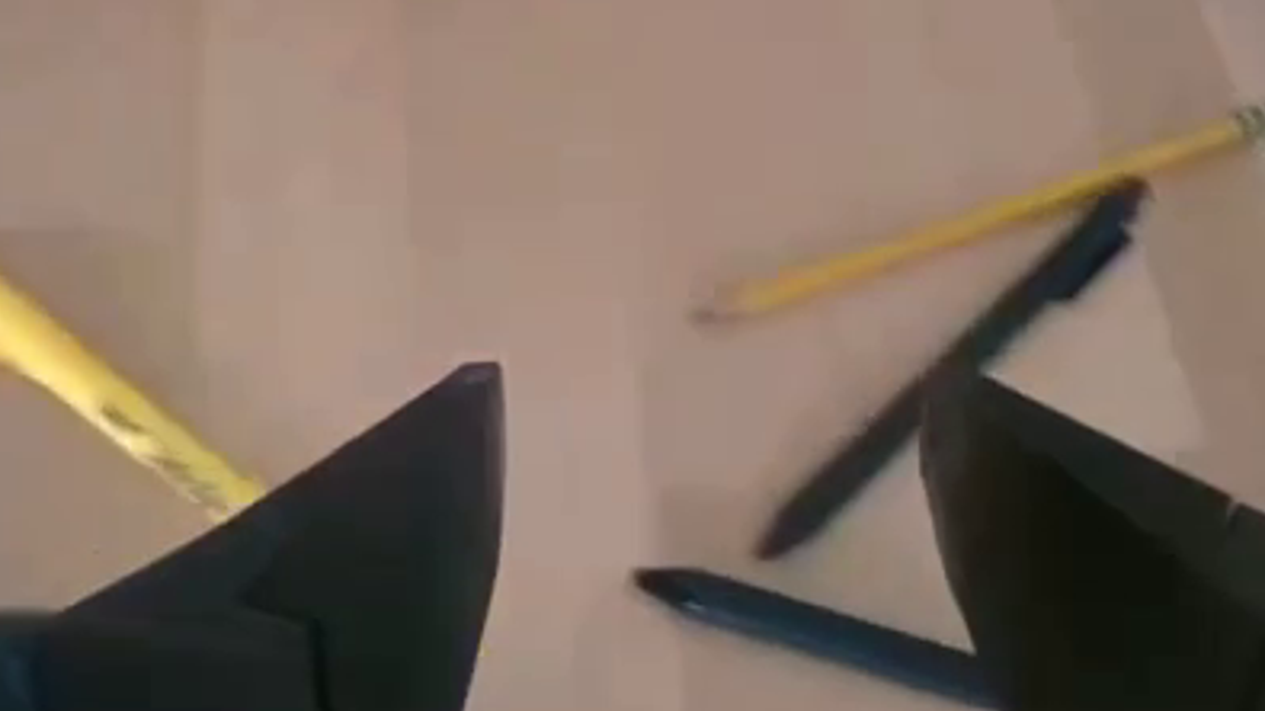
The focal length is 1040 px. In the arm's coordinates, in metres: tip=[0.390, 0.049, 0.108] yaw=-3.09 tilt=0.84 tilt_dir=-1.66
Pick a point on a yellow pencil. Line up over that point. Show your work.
Yellow pencil: at (1000, 209)
Spot straight below the gripper: (571, 597)
Gap right in the image ≈ 0.107 m
Gap up in the image ≈ 0.097 m
Image right, in the arm's axes = (cos(yaw), sin(yaw)) = (cos(-3.09), sin(-3.09)) = (-0.999, -0.052)
Image up, in the arm's axes = (-sin(yaw), cos(yaw)) = (0.052, -0.999)
Move = gap right · image right + gap up · image up = 0.107 · (-0.999, -0.052) + 0.097 · (0.052, -0.999) = (-0.102, -0.102) m
Target = tip + move = (0.390, 0.049) + (-0.102, -0.102) = (0.288, -0.053) m
Length of the move = √((-0.102)² + (-0.102)²) = 0.144 m
Lined up before moving (within 0.02 m)? 0.144 ≥ 0.02, so no
